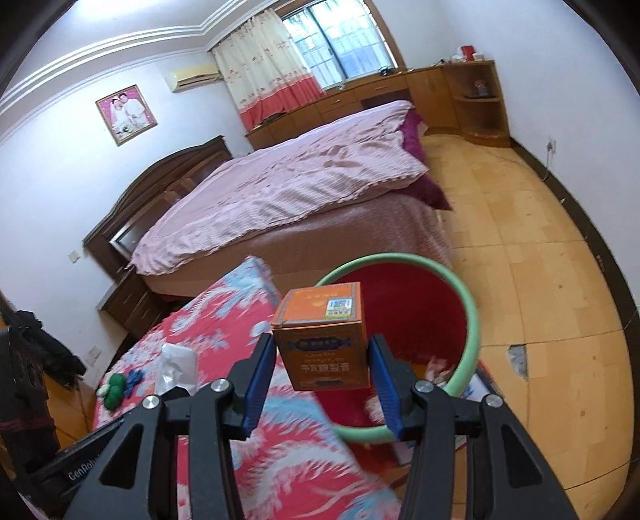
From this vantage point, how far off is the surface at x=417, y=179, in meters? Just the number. 0.596
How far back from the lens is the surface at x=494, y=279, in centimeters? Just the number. 78.9
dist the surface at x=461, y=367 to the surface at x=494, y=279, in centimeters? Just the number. 82.4
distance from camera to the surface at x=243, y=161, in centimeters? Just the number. 229.3
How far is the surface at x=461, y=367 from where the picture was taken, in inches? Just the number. 7.2
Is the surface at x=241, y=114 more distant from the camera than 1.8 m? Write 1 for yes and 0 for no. 1
